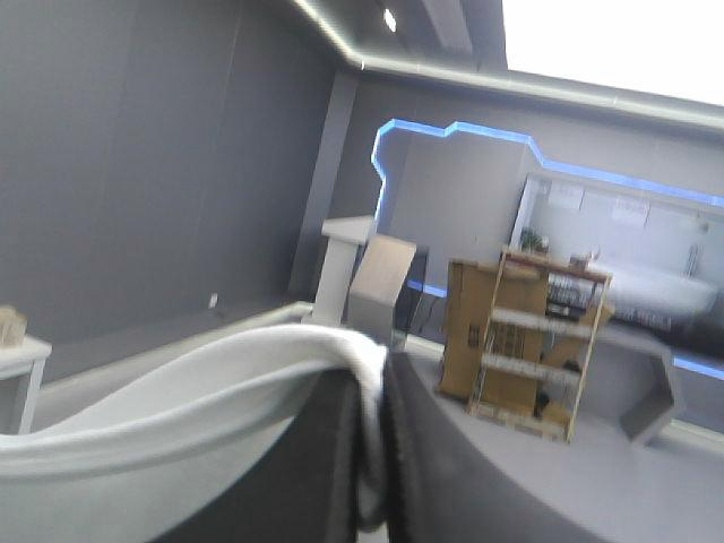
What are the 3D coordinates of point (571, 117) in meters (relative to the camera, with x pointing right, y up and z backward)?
(2.237, 1.358, -5.960)

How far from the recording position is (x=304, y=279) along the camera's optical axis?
644.6 centimetres

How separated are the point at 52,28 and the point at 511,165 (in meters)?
4.569

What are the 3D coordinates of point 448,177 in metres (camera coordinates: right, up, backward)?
(0.980, 0.761, -6.236)

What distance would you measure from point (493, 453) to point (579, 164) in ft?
10.948

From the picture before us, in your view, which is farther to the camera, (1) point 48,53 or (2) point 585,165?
(2) point 585,165

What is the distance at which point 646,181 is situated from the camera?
5645 mm

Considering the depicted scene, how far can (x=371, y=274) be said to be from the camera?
207.53 inches

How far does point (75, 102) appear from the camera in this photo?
295.9 centimetres

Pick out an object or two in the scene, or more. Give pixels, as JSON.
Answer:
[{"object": "T-shirt", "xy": [171, 434]}]

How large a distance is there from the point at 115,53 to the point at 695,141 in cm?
526.3

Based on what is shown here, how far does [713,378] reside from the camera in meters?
5.158

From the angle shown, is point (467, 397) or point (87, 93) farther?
point (467, 397)

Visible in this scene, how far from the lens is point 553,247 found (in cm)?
579.5

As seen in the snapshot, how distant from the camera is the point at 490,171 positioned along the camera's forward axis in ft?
20.069

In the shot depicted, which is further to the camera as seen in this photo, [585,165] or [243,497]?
[585,165]

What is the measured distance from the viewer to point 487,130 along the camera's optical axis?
619.7 centimetres

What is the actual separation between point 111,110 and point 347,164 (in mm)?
3587
